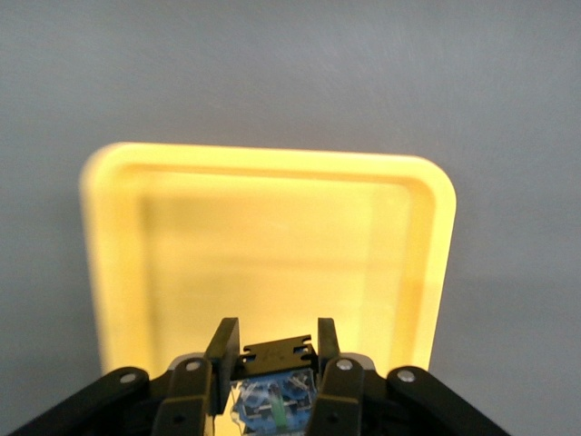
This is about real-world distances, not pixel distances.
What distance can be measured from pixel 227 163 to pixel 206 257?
9.1 centimetres

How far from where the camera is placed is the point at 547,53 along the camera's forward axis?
0.809ft

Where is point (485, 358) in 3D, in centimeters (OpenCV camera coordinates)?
(17.3, 12.5, 31.3)

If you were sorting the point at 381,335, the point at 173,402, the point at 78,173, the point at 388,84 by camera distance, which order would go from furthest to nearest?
the point at 381,335
the point at 78,173
the point at 388,84
the point at 173,402

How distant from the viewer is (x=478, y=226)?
0.921ft

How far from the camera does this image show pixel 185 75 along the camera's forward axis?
258 mm

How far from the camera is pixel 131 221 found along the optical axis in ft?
0.91

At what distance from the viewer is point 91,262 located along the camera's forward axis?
0.30 m

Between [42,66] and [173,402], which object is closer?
[173,402]

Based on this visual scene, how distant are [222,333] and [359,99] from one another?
0.19 meters

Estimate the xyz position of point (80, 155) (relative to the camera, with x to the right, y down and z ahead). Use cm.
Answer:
(-16.9, -5.0, 27.7)

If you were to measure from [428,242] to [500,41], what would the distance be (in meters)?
0.15

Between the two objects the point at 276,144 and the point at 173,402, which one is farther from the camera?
the point at 276,144

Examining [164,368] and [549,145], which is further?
[164,368]

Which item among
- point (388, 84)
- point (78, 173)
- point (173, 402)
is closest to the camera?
point (173, 402)

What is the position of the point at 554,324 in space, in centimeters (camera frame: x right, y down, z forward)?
(22.6, 9.1, 30.1)

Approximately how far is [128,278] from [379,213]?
209mm

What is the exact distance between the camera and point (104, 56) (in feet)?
0.84

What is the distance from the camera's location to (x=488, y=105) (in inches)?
10.11

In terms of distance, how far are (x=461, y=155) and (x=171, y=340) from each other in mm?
291

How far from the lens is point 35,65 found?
0.853 ft

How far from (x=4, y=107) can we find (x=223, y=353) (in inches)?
10.87

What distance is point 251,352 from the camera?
0.515 feet
